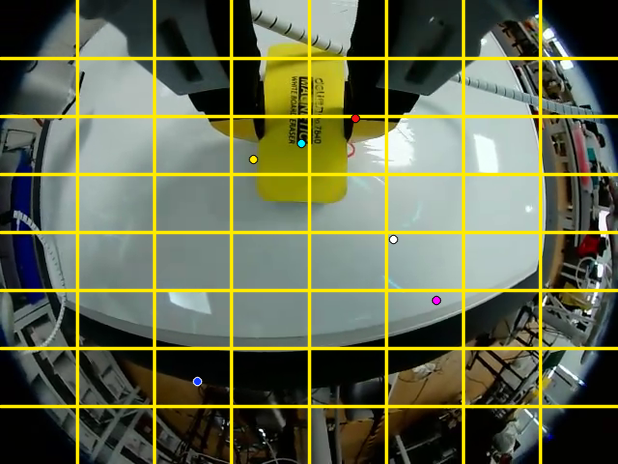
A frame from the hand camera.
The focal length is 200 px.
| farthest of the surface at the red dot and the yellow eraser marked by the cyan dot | the yellow eraser marked by the cyan dot |
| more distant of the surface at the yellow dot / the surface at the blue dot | the surface at the blue dot |
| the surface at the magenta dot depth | 149 millimeters |
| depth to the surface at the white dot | 139 millimeters |
